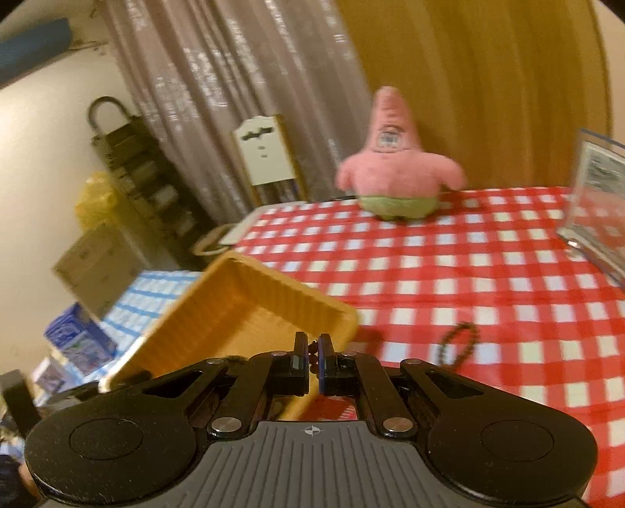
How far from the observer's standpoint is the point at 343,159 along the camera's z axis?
4.828 ft

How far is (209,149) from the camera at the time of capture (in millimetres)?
1728

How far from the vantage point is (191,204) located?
2188 mm

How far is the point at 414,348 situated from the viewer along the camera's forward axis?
317mm

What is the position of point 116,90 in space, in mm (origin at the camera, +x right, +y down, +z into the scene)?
(-1529, -1401, 1567)

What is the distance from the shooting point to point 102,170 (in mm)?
1598

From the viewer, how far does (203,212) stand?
2248 millimetres

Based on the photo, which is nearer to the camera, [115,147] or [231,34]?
[231,34]

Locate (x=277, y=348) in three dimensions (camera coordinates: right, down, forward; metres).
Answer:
(-0.045, 0.103, 0.371)

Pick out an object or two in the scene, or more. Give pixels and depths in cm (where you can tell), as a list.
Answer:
- tray (241, 309): 41.3 cm
- dark bead strand (312, 354)

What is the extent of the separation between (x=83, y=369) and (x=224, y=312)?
110.2 cm

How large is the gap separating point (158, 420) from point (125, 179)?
7.198 ft

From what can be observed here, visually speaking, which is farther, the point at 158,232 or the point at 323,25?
the point at 158,232

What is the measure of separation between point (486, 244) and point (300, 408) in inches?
14.03

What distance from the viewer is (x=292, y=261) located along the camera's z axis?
545 millimetres

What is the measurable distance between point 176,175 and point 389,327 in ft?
7.269

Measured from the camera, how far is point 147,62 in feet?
4.497

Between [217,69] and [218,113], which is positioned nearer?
[217,69]
